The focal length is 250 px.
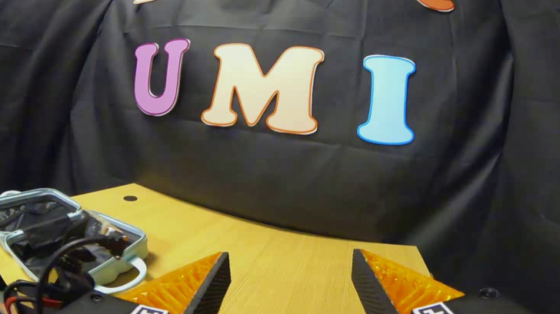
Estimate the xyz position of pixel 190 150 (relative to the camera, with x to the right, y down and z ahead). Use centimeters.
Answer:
(-29.6, -2.1, 77.7)

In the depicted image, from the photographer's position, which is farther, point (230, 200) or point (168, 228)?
point (230, 200)

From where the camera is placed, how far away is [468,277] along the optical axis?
64.6 cm

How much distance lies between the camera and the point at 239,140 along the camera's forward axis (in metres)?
0.74

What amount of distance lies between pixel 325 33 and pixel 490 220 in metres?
0.96

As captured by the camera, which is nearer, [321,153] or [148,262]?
[148,262]

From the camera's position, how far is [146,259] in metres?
0.46

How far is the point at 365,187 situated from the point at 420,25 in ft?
2.13

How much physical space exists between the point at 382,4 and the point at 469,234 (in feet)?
3.27

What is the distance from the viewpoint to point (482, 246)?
63.5cm

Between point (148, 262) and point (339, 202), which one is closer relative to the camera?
point (148, 262)

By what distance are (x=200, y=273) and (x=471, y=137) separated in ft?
2.84

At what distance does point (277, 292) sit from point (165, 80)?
2.675 feet

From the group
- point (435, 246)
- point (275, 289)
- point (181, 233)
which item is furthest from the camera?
point (435, 246)

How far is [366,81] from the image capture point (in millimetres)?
671

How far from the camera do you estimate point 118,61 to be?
827 millimetres

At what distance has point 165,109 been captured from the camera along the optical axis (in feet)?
2.53

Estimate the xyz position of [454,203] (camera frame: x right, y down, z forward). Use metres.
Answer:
(0.595, 0.193, 0.683)

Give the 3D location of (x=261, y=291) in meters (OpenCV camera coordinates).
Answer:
(-0.040, 0.310, 0.431)

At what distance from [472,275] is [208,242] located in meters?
0.97

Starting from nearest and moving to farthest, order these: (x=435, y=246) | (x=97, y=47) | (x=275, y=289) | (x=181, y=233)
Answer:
(x=275, y=289)
(x=181, y=233)
(x=435, y=246)
(x=97, y=47)

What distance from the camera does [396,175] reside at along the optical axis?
666 mm

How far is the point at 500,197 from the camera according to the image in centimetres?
60.2
